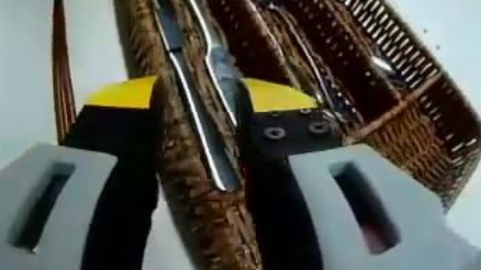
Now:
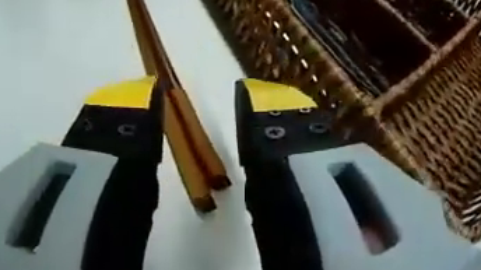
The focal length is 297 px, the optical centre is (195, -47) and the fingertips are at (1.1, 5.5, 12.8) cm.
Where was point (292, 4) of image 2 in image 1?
[208, 58]
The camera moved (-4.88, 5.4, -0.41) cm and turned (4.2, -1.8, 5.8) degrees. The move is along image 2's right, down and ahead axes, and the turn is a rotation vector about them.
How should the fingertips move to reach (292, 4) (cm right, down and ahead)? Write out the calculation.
Match in image 1: (208, 58)
Lens distortion: small
Without the rotation = (208, 58) rotated by (-4.2, 1.8, -5.8) degrees = (230, 81)
Parallax in y = 81 − 4 = 77 px
Pixels from centre = 81 − (-47) = 128 px
Depth = (focal length × move down − pixels from centre × move ahead) / parallax = (297 × 5.4 − 128 × (-0.41)) / 77 = (1603.8 − (-52.48)) / 77 = 1656.28 / 77 = 21.5 cm
Right of the camera ≈ 7.3 cm
Down from the camera ≈ 3.9 cm
From the fingertips = (right, down, depth) − fingertips = (7.3, 3.9, 21.5) − (1.1, 5.5, 12.8) = (6.2, -1.6, 8.7) cm
Between the fingers? no
